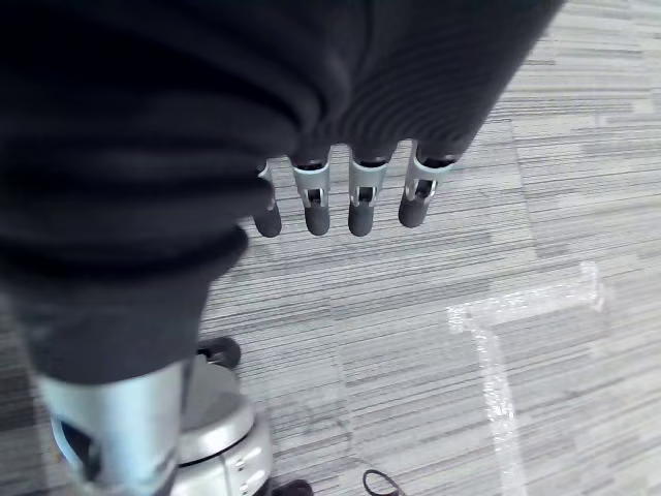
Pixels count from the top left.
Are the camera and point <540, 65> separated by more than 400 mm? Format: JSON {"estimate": true}
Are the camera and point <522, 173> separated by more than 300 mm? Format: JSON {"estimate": true}
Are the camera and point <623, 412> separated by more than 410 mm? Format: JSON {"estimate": true}
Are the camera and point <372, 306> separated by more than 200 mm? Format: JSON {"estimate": true}
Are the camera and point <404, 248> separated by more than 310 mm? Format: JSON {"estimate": true}
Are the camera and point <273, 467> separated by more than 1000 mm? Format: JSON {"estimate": false}
